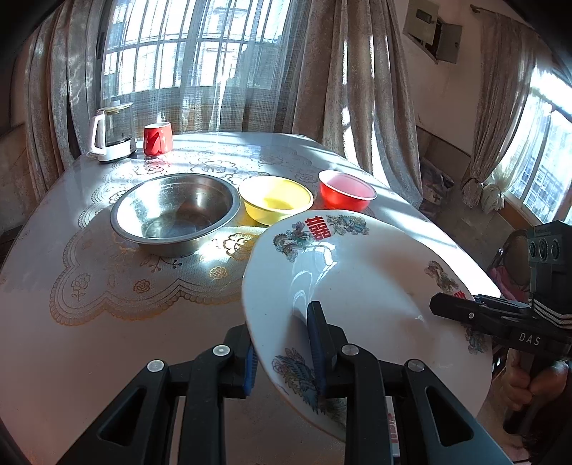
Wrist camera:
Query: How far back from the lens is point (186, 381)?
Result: 64 mm
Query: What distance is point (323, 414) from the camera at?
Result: 70 mm
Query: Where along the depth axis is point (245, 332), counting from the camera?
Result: 91 mm
